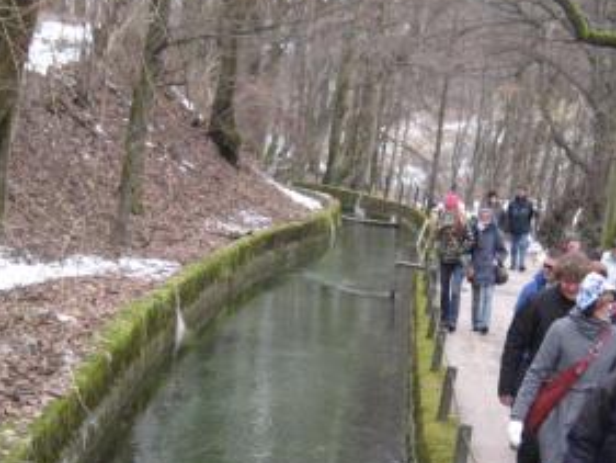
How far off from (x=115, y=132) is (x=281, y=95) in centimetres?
1754

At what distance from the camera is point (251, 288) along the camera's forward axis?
2276 centimetres

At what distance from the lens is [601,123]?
26435mm

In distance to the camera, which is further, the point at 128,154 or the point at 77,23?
the point at 128,154

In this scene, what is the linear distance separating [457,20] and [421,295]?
12715 millimetres

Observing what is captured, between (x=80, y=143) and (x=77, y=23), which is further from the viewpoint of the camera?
(x=80, y=143)

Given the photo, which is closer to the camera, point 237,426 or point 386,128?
point 237,426

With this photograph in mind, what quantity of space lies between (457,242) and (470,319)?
2.90 metres

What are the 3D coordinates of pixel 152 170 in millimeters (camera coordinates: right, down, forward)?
(-3646, -1421, 28455)

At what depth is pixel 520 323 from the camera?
830 cm

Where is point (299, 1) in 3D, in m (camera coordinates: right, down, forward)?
(-0.19, -5.52, 29.38)

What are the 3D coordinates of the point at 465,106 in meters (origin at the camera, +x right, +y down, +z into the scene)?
(7.74, -6.08, 58.74)

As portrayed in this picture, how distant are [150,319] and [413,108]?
45.5m

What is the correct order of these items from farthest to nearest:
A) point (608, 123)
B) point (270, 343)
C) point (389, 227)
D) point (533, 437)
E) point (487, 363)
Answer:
point (389, 227), point (608, 123), point (270, 343), point (487, 363), point (533, 437)

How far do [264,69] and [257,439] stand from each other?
2748 cm

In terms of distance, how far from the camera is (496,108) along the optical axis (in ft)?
178

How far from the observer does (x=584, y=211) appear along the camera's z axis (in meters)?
26.9

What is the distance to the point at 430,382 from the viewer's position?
12.5 m

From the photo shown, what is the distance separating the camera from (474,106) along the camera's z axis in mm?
58157

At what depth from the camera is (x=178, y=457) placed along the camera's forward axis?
1183cm

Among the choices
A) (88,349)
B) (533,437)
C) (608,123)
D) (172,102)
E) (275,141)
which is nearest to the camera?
(533,437)

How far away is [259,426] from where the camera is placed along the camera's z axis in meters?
13.0

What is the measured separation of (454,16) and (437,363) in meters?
21.6
